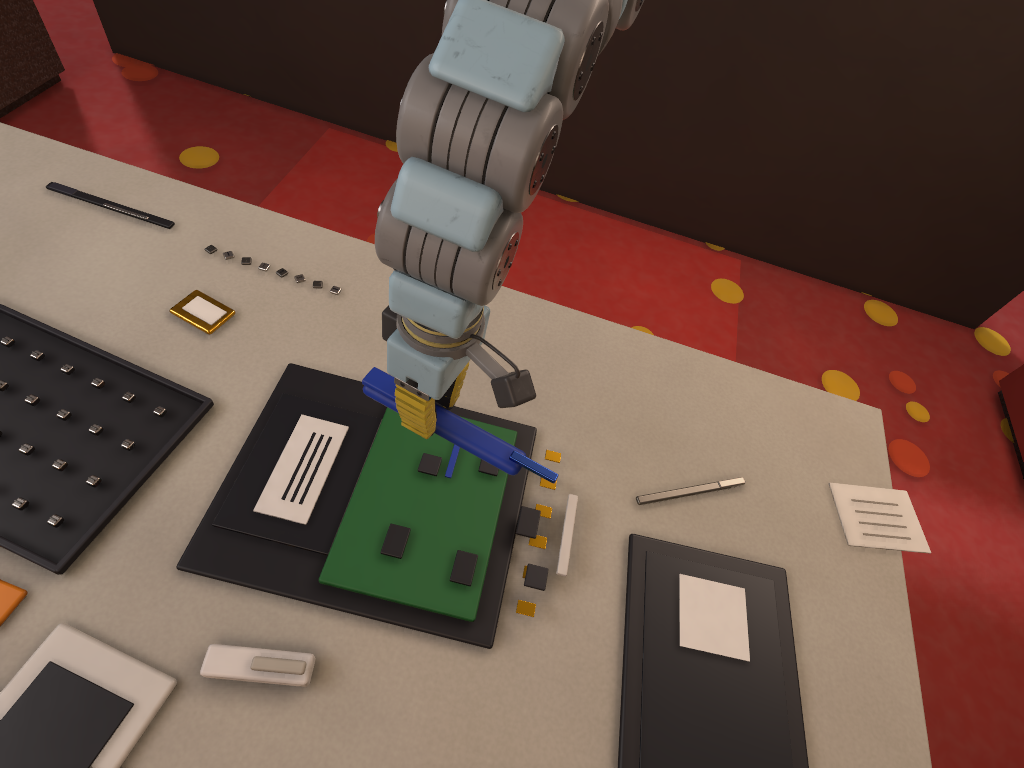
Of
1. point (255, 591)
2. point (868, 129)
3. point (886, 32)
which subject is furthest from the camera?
point (868, 129)

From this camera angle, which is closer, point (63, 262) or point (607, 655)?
point (607, 655)

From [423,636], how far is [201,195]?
760 millimetres

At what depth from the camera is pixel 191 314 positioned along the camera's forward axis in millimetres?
775

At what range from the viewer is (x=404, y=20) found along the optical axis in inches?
75.80

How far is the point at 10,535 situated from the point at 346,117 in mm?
2074

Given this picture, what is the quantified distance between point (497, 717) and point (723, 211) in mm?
2018

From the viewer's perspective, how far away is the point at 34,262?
0.790 m

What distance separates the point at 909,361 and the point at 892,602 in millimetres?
1703

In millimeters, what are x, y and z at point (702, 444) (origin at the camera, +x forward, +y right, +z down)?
(804, 266, 84)

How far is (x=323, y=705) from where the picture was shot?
0.554 metres

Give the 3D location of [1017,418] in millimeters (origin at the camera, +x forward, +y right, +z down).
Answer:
(1897, 1665, 114)

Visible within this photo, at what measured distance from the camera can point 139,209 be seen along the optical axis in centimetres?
87.7

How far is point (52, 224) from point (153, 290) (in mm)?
200

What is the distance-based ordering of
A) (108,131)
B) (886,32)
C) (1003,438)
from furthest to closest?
1. (108,131)
2. (1003,438)
3. (886,32)

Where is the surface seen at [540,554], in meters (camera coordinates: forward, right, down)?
(0.675, 0.033, 0.200)

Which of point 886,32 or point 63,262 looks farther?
point 886,32

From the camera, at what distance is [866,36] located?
162.0cm

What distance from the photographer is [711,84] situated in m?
1.823

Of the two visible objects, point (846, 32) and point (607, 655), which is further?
point (846, 32)

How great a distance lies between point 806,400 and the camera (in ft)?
2.898

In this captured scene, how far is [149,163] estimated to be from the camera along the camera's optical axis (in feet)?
6.570

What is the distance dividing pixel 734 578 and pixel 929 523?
1.400 m
